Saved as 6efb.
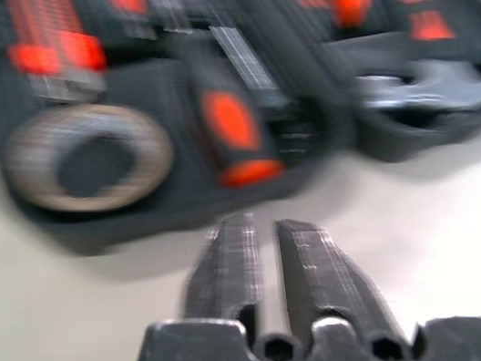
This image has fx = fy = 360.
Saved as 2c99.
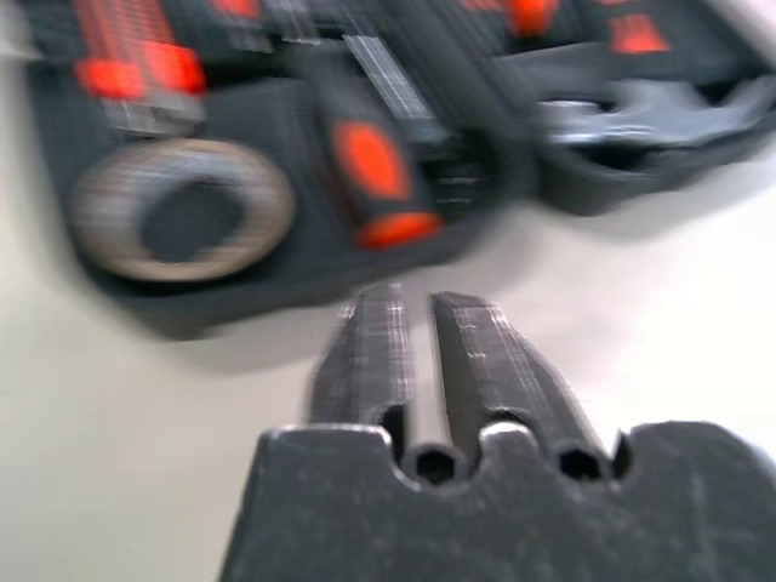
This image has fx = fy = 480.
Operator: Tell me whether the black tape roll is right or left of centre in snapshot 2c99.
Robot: left
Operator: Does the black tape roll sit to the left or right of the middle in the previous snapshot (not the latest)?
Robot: left
